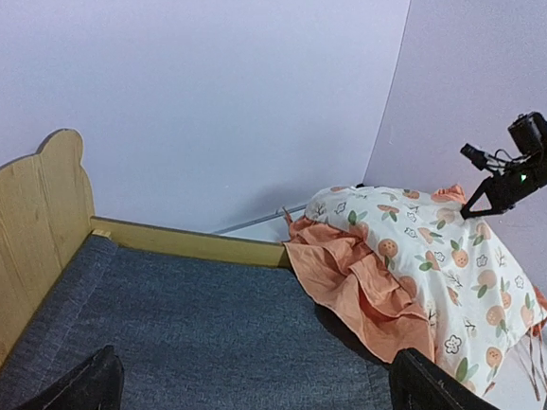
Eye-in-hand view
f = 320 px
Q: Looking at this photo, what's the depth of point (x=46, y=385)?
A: About 23.9 cm.
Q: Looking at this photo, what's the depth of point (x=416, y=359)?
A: About 8.2 cm.
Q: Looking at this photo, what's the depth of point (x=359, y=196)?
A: About 55.7 cm.
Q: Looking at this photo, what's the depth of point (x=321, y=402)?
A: About 30.4 cm.
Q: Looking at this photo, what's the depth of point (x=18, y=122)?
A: About 32.9 cm.
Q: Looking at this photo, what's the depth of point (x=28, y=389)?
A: About 22.4 cm.
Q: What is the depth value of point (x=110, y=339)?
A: About 31.8 cm.
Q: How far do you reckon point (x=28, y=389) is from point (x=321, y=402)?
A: About 31.3 cm.
